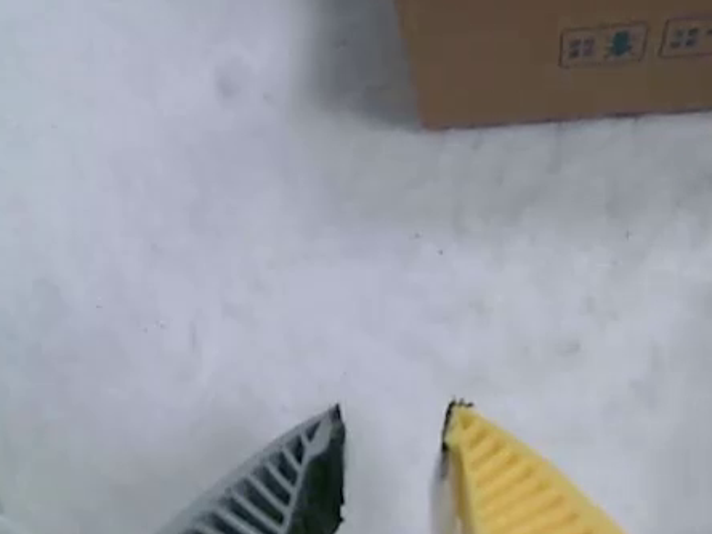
Input: What is the true 3D distance from the spot at <177, 278> to the spot at <34, 449> (m)?
Output: About 0.056 meters
Input: Need the camera-distance difference: the spot at <34, 449> minus the spot at <614, 427>. Give it in m.
Output: About 0.033 meters
Input: Check if the spot at <116, 319> is closer to camera than the spot at <674, 281>.
Output: No
Input: What depth does the camera see the spot at <671, 220> at (m)?
Output: About 0.169 meters
Input: Estimate the distance from the camera to the spot at <177, 278>. Give it in m.
Output: About 0.197 meters
Input: What's the camera's distance to the spot at <324, 358> (m)?
Output: About 0.177 meters
